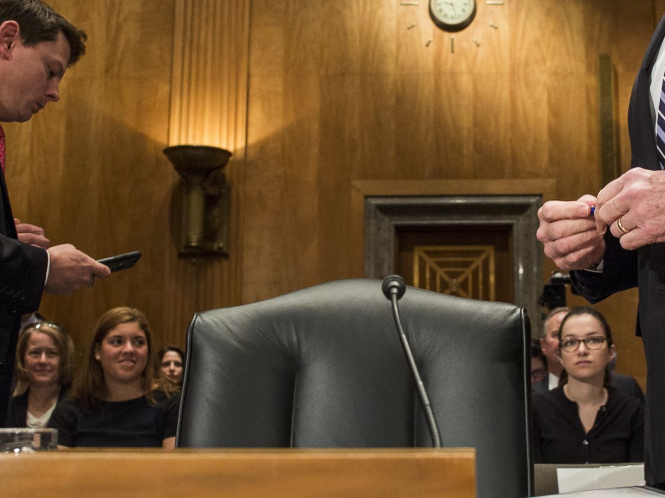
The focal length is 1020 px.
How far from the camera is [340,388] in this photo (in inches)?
56.7

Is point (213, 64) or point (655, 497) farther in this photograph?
point (213, 64)

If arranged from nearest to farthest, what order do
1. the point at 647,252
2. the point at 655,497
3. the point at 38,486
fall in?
the point at 38,486 < the point at 655,497 < the point at 647,252

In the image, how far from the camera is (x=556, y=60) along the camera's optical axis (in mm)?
7170

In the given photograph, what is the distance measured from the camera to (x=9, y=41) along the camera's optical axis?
2.28 meters

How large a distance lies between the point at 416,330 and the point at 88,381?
2788mm

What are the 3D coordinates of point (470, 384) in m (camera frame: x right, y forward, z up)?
(0.19, 1.42, -0.19)

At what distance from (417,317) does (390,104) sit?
5.96m

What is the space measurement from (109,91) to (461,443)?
6554 millimetres

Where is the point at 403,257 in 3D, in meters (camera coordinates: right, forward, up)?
(0.51, 7.29, -0.06)

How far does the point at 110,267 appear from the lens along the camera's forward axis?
220 centimetres

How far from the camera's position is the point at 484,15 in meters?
7.32

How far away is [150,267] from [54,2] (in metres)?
2.07

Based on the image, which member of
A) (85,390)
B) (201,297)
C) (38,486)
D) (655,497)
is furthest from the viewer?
(201,297)

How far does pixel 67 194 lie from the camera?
24.6 feet

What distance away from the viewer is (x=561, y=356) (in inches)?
151

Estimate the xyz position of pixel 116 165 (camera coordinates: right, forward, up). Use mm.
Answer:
(-1473, 7462, 581)

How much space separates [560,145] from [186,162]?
2554 millimetres

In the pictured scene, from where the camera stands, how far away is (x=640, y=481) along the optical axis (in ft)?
7.74

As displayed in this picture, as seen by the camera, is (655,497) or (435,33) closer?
(655,497)

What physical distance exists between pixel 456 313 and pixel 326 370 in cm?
20

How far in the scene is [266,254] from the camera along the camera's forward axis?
721cm
